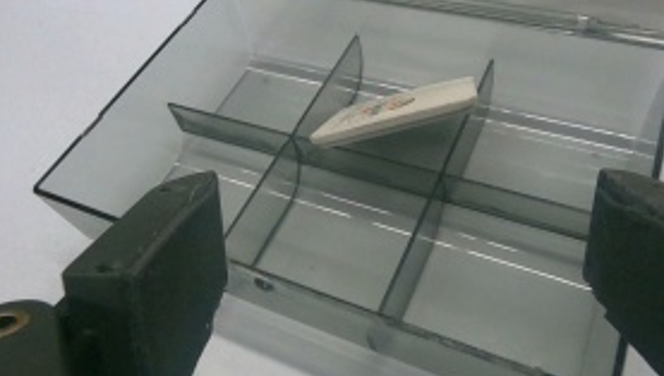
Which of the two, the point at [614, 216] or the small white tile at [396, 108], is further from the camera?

small white tile at [396, 108]

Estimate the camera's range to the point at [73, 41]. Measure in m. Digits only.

0.310

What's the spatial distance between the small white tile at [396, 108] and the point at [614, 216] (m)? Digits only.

0.101

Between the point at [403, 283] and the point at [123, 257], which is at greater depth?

point at [403, 283]

